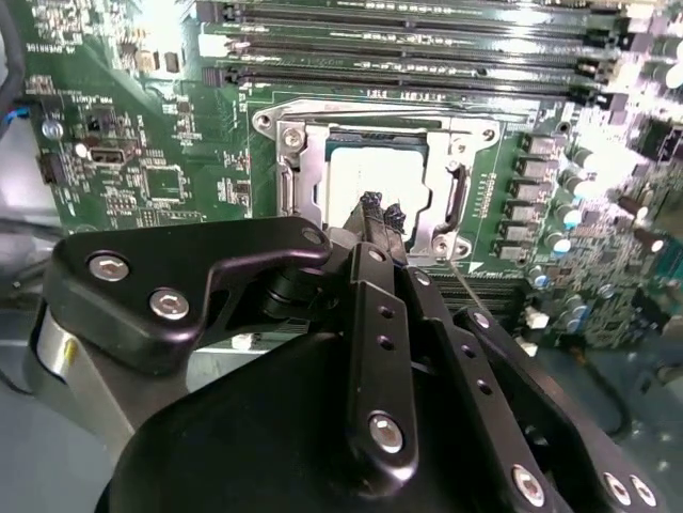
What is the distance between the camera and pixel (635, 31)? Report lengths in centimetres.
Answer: 14.6 cm
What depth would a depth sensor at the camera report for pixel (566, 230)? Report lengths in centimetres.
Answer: 20.2 cm
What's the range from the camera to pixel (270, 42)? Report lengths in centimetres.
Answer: 15.6 cm
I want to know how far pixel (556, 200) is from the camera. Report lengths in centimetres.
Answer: 19.4 cm
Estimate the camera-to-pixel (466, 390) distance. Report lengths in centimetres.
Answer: 8.0 cm
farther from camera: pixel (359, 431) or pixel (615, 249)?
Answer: Pixel (615, 249)
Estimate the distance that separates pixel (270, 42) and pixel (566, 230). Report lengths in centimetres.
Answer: 15.7 cm
